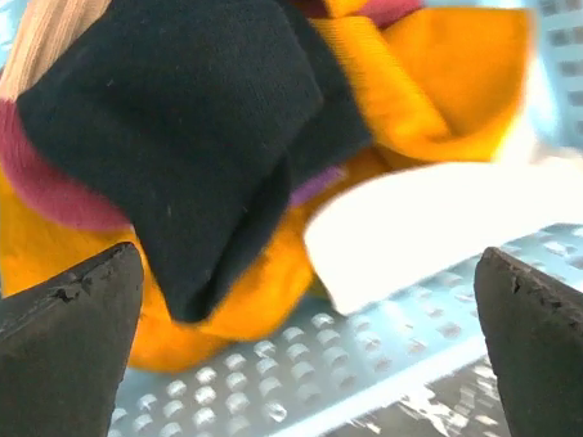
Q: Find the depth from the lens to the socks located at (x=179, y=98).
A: ~6.4 in.
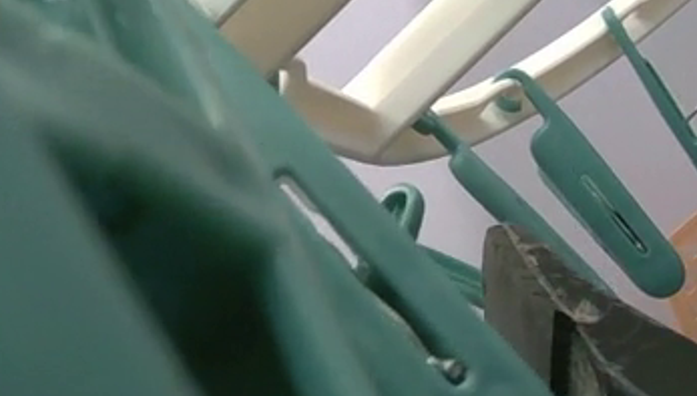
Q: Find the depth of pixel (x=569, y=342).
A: ~3.6 in.
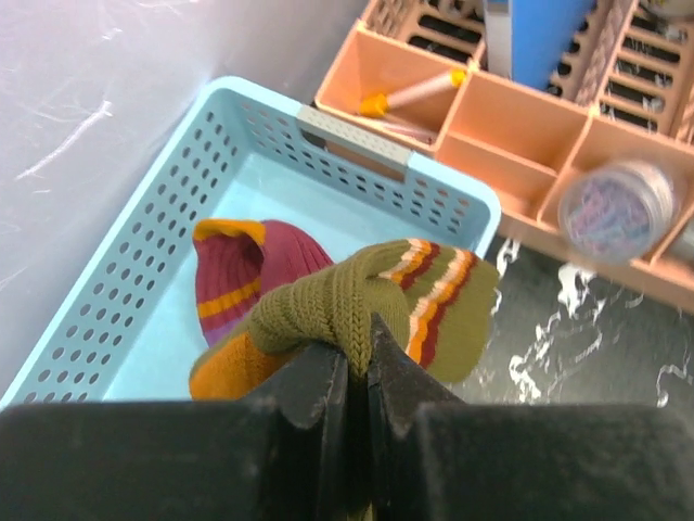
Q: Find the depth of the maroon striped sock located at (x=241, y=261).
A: ~13.3 in.
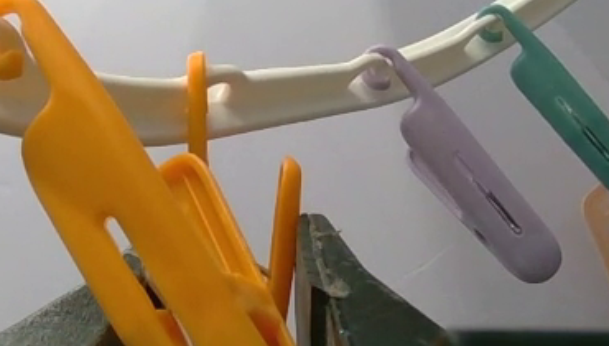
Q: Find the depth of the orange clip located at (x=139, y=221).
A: ~3.5 in.
